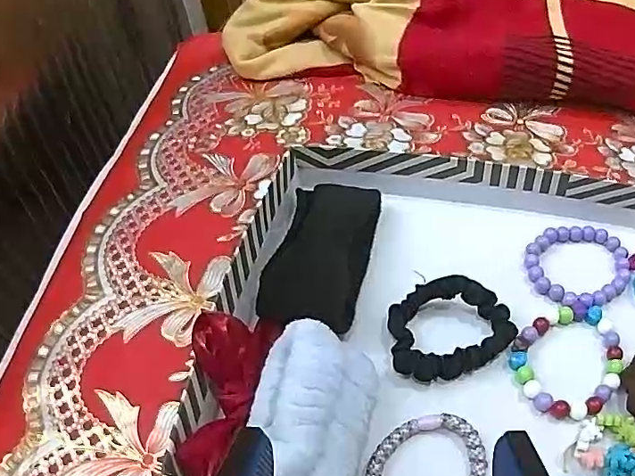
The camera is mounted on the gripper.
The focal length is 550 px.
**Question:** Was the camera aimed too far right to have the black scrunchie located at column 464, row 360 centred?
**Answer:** no

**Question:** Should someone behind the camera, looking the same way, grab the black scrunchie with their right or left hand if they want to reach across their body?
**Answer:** left

